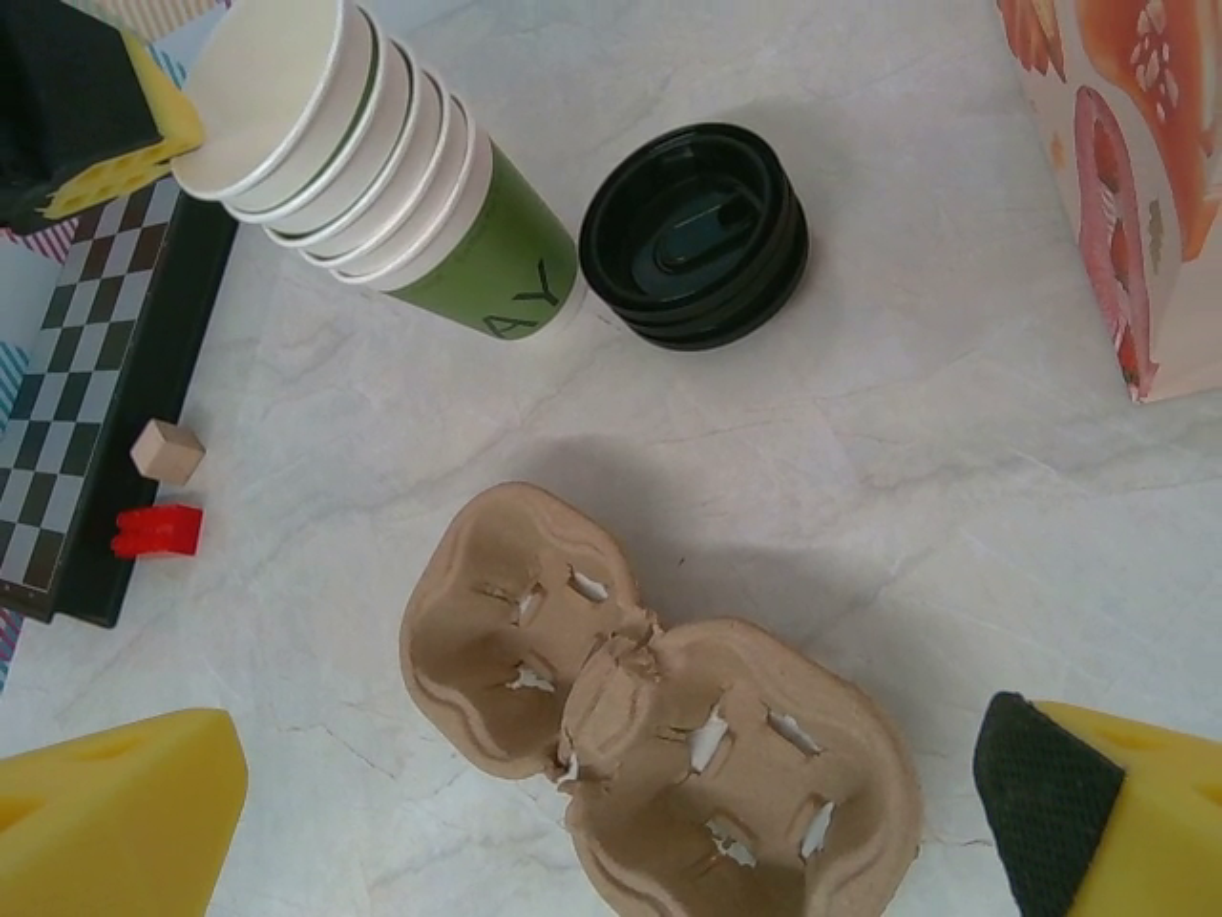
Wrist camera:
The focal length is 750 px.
Measured from the camera, what are the coordinates of the brown pulp cup carrier along x right, y up, z forward? Please use m. -> (-0.039, -0.070, 0.346)
Estimate where the black lids is relative to the camera in 3D, returning x, y, z in m with axes x right, y up, z forward. -> (0.039, 0.097, 0.321)
